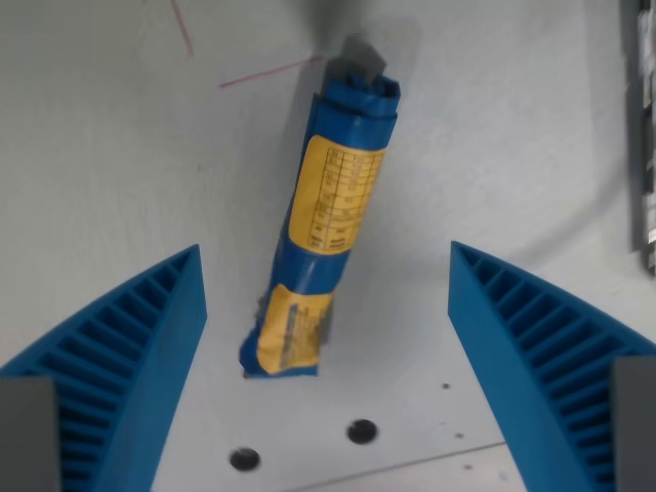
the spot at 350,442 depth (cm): 35.9
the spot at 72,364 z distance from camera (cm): 10.5
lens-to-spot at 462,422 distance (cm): 35.4
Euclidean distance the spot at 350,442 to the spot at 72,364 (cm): 27.5
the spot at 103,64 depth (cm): 26.2
